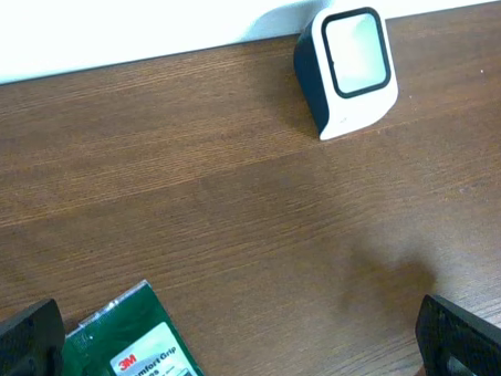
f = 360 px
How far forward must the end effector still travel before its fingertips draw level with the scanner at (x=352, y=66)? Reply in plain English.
In the gripper's forward direction, the gap from the tips to the scanner at (x=352, y=66) measures 31.9 cm.

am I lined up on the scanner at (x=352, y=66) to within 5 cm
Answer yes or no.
no

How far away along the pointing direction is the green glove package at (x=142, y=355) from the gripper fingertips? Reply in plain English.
The forward distance from the fingertips along the approach axis to the green glove package at (x=142, y=355) is 16.1 cm.

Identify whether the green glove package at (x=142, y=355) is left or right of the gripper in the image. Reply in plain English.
In the photo, the green glove package at (x=142, y=355) is found to the left of the gripper.

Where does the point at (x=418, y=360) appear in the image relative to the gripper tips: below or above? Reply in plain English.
The point at (x=418, y=360) appears below the gripper tips in the image.

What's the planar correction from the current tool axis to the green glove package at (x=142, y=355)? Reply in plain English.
To center the green glove package at (x=142, y=355) on the tool axis, the gripper moves 9.4 cm left and 21.5 cm down.

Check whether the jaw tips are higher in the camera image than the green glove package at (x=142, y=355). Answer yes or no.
Yes.

